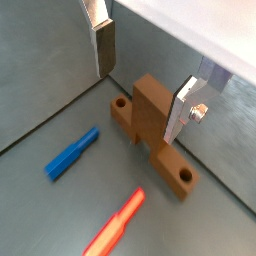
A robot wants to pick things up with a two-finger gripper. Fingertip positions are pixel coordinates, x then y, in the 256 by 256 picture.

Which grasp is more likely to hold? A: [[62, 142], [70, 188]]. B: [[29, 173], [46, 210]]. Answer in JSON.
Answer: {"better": "A", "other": "misses"}

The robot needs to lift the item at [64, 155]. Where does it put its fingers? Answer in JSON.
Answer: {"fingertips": [[62, 144], [85, 169]]}

